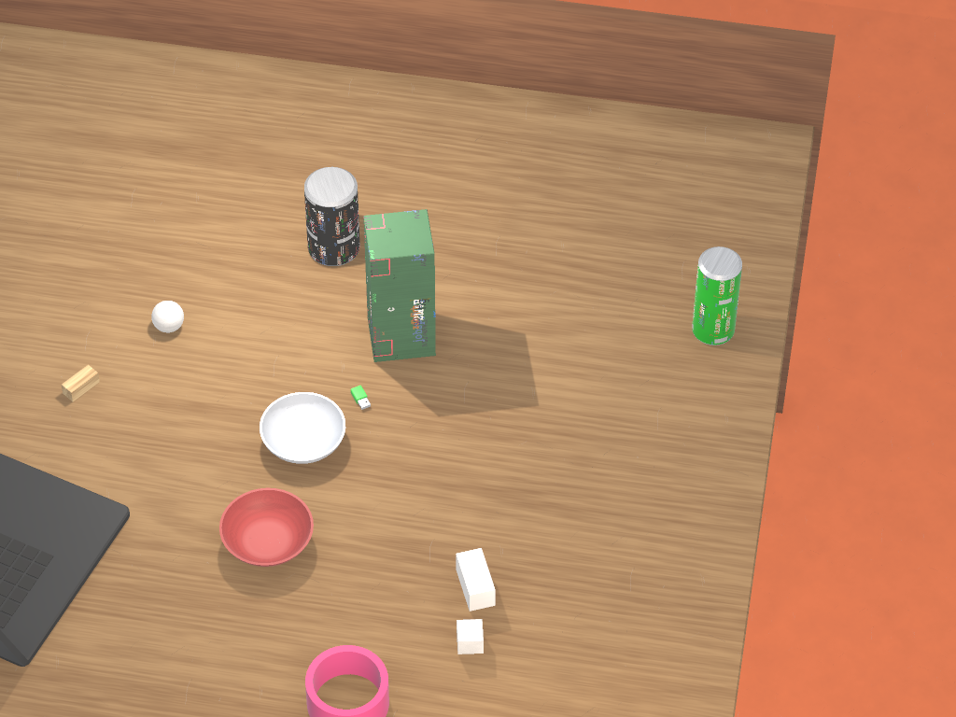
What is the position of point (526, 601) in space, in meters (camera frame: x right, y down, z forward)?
(0.056, 0.282, 3.472)

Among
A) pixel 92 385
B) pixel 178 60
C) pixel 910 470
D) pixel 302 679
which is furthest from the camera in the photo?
pixel 910 470

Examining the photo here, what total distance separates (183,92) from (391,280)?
55.4 cm

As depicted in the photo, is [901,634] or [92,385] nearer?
[92,385]

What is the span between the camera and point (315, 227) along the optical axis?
3.728 m

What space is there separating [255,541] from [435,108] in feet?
2.377

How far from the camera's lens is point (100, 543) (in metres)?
3.505

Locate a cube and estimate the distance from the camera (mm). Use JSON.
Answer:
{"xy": [470, 636], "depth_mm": 3408}

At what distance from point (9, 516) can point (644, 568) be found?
2.455 ft

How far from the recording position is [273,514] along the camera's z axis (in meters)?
3.539

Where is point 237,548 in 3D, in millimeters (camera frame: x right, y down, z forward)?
(-281, 222, 3504)

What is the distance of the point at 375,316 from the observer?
3.617 metres

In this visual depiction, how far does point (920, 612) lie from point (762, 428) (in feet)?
2.294

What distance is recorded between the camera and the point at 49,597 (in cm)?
345.9

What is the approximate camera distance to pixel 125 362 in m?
3.685

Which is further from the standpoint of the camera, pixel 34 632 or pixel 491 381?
pixel 491 381

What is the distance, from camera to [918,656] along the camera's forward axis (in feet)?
13.660

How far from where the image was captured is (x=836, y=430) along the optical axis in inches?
173.39
